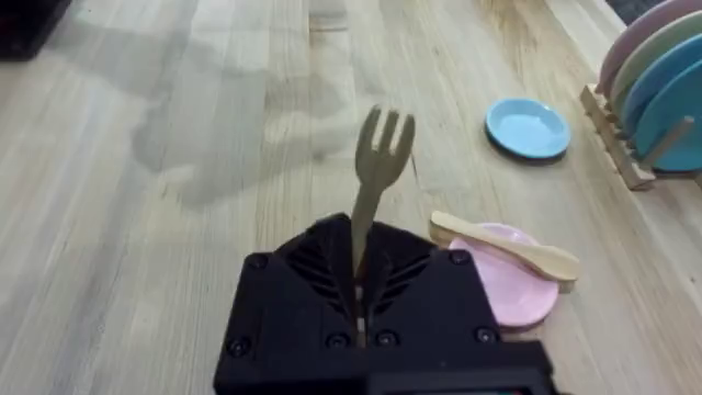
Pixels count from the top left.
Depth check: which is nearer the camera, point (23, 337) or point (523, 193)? point (23, 337)
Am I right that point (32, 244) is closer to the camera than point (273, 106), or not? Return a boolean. true
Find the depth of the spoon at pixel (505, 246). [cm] about 29.1cm
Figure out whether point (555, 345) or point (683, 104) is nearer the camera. point (555, 345)
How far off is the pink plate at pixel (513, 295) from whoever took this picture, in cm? about 28.0cm
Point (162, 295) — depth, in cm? about 27.7cm
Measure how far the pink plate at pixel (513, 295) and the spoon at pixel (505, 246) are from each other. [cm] about 3.5cm
